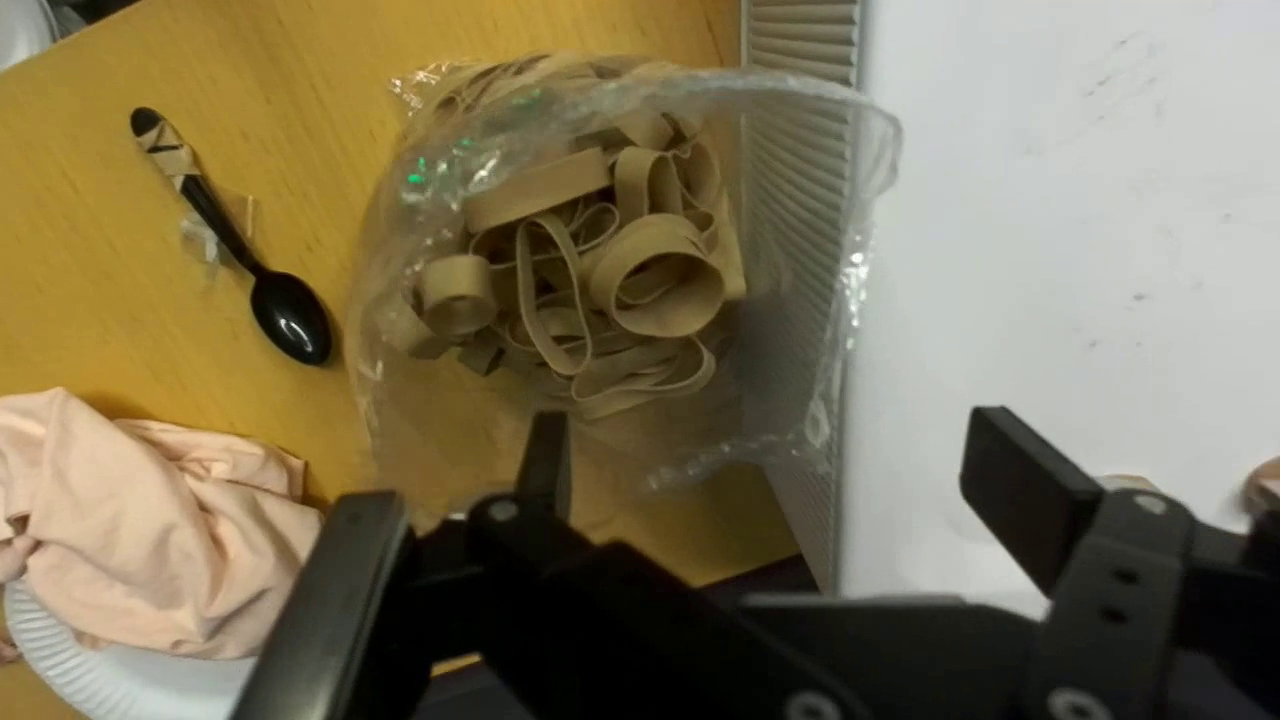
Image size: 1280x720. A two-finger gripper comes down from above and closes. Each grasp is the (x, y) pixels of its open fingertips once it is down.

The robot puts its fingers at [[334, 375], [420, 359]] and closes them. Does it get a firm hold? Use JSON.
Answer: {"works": false, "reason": "misses"}

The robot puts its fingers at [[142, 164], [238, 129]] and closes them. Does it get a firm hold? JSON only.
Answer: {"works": false, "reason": "slips"}

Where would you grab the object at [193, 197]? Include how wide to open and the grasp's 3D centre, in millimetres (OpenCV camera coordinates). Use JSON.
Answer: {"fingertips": [[226, 271], [286, 245]], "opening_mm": 38, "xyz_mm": [-210, -56, 404]}

